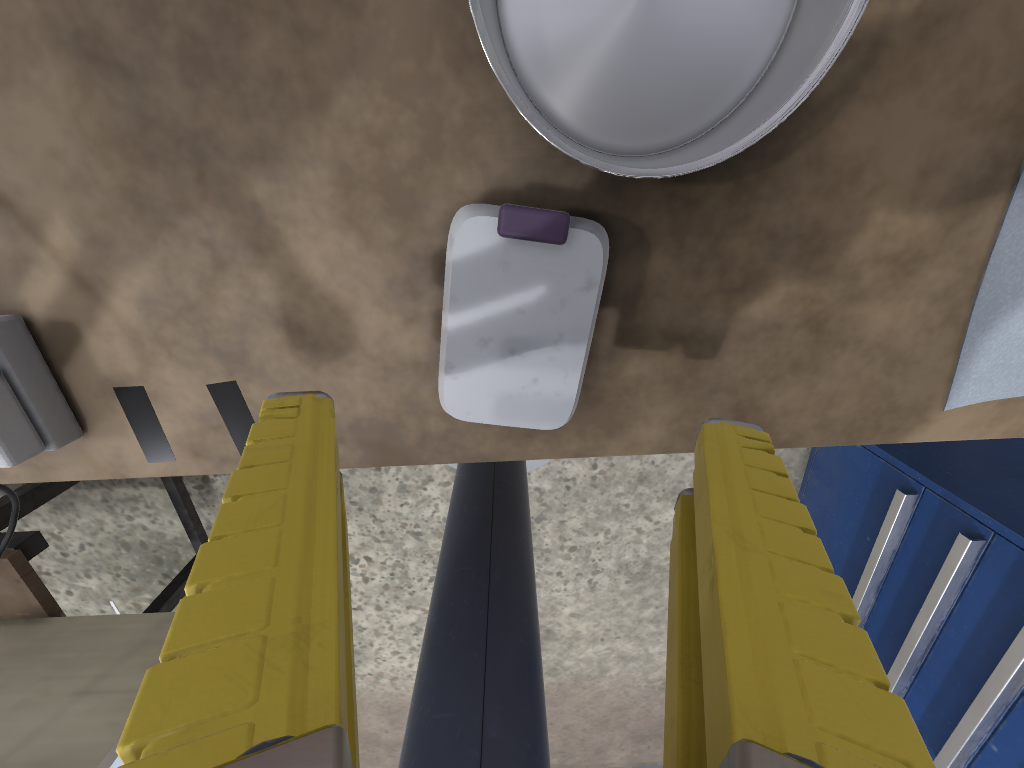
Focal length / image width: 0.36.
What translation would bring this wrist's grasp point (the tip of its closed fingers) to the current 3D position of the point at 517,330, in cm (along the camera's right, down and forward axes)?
(0.1, -5.3, 5.2)

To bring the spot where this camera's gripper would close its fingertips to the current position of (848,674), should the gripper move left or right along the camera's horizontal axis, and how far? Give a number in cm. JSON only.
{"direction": "right", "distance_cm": 4.9}

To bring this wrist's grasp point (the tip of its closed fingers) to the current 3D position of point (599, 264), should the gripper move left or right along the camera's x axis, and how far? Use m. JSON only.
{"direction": "right", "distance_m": 0.039}

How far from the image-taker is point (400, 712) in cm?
183.4

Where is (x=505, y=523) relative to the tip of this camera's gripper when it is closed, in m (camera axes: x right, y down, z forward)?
(-0.011, 0.189, 0.469)

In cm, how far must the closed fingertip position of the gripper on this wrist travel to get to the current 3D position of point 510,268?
9.0

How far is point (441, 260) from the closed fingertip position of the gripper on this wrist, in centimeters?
12.6

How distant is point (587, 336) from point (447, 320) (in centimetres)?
7.0

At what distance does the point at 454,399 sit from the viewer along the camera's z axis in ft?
0.692

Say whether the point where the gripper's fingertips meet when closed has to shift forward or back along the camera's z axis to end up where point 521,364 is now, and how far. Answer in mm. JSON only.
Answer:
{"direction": "forward", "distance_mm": 59}

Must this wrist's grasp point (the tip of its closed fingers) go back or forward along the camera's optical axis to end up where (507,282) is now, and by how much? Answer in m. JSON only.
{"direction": "forward", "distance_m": 0.043}

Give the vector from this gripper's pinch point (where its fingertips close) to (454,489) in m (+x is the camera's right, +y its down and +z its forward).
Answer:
(-0.108, 0.170, 0.596)

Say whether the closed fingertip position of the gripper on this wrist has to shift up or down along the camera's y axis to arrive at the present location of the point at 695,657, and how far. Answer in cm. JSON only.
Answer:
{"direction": "down", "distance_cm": 3.7}

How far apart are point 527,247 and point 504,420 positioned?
0.090 meters

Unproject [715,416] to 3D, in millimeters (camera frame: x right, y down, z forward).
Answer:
(132, 21, 258)

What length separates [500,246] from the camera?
0.181 meters

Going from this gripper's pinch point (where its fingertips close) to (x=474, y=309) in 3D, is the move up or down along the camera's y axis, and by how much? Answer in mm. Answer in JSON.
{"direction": "up", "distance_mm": 62}

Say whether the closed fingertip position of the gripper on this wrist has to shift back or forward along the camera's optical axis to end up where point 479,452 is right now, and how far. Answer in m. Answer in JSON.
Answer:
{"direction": "forward", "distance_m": 0.122}

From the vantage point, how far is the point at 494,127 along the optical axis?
19.4cm

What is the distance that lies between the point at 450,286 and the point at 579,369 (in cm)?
7.7
